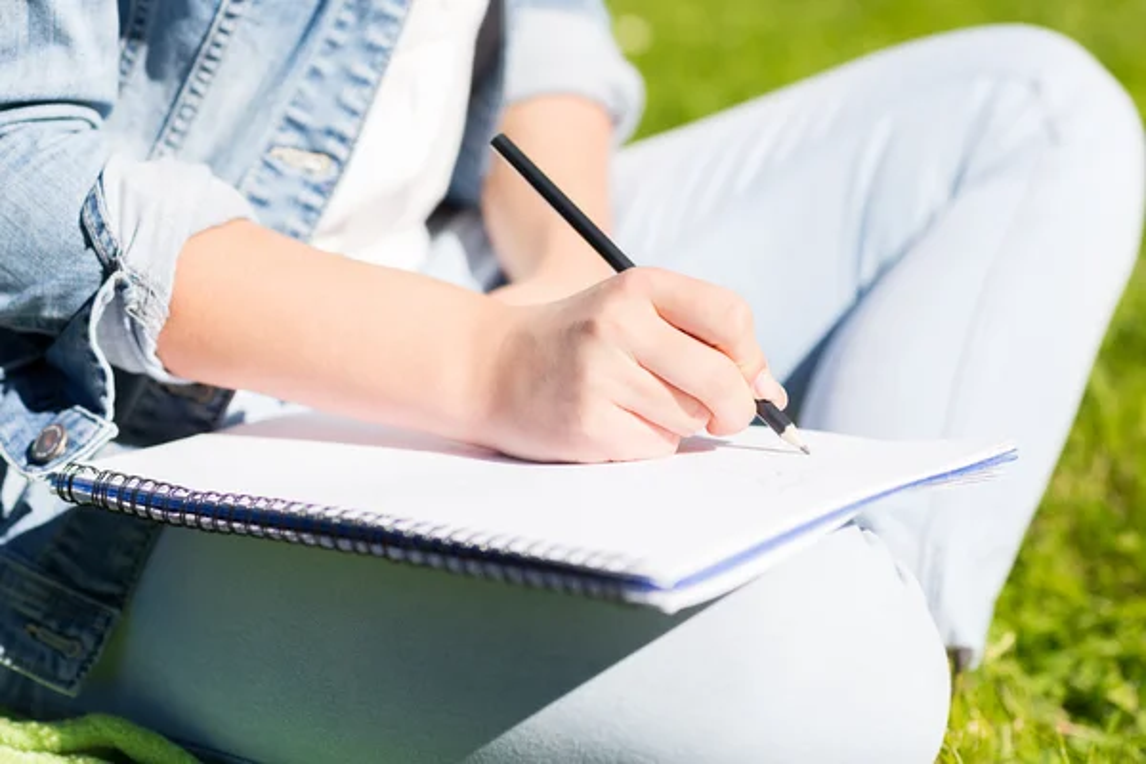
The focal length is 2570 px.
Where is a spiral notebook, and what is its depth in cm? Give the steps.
Pixel: (526, 505)
Edges: (52, 482), (992, 474)
Size in pixels = sqrt((992 - 52)^2 + (482 - 474)^2) = 940 px
Physical size ≈ 33.0 cm
Distance from the camera = focal length * physical size / size in pixels = 2570 * 33.0 / 940 = 90.2 cm
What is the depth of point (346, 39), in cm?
106.7
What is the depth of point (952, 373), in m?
1.085
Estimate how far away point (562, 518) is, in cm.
87.4
